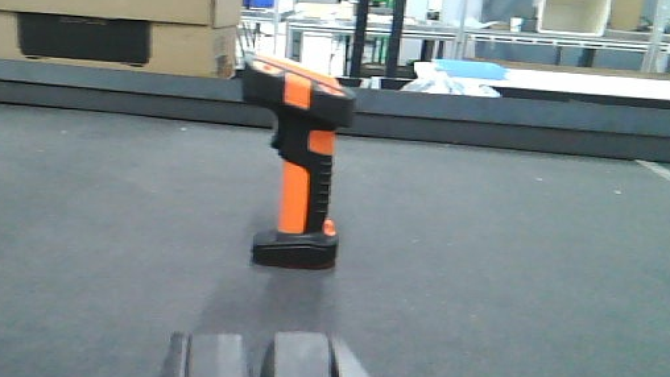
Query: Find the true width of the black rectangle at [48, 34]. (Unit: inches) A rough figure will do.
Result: 3 in
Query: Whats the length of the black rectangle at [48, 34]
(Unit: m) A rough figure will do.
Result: 0.24 m
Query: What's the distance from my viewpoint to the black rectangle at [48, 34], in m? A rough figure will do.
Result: 1.17 m
